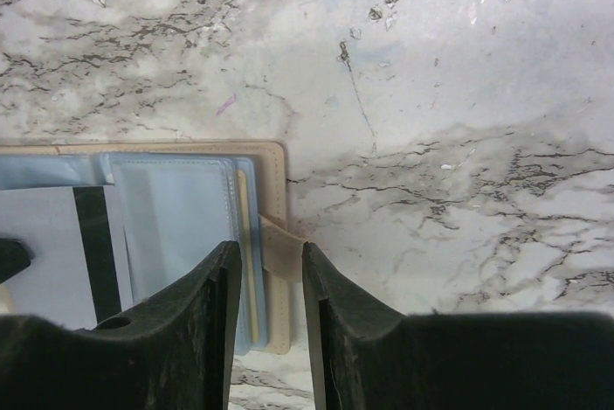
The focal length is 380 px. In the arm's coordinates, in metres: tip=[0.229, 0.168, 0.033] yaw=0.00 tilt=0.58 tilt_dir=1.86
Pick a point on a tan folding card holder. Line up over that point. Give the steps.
Tan folding card holder: pixel (282, 244)
Where the gripper would land: (279, 232)
Gap right in the picture ≈ 0.002 m
Gap up in the picture ≈ -0.005 m
Picture right, in the arm's axes = (cos(yaw), sin(yaw)) = (cos(0.00), sin(0.00)) = (1.000, 0.000)
Picture up, in the arm's axes = (-sin(yaw), cos(yaw)) = (0.000, 1.000)
Move = gap right × picture right + gap up × picture up = 0.002 × (1.000, 0.000) + (-0.005) × (0.000, 1.000) = (0.002, -0.005) m
Target = tip + move = (0.229, 0.168) + (0.002, -0.005) = (0.231, 0.163) m
Distance to move = √(0.002² + (-0.005)²) = 0.005 m
Already lined up (within 0.02 m)? 0.005 < 0.02, so yes
